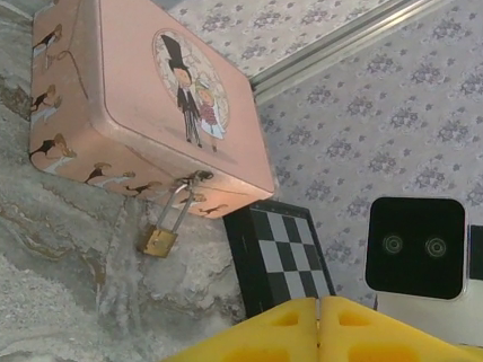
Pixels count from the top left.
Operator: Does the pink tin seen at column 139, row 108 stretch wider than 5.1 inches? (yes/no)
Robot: yes
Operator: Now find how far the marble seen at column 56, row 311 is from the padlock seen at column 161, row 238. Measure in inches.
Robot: roughly 4.5 inches
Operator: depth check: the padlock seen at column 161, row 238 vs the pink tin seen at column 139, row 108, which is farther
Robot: the padlock
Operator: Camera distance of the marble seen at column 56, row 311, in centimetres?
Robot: roughly 31.3 centimetres
